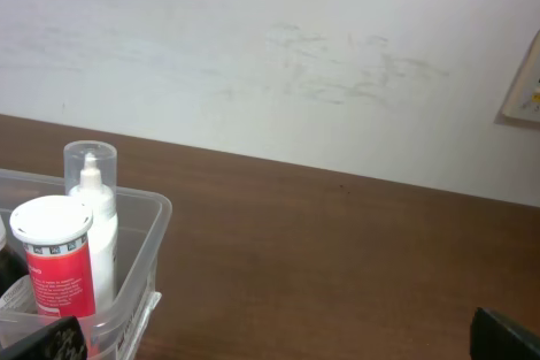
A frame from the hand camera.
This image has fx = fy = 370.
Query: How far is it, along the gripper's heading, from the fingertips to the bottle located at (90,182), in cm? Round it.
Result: 13
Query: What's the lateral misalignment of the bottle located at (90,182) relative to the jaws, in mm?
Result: left 104
